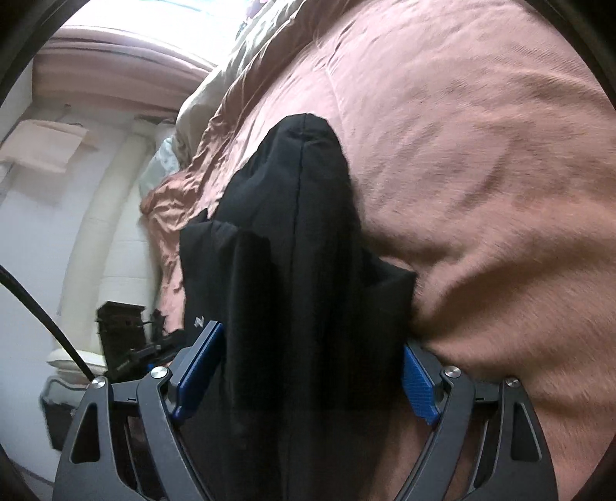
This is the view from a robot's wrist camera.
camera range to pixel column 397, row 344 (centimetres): 10
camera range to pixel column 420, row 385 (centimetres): 8
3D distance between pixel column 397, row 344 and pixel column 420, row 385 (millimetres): 27
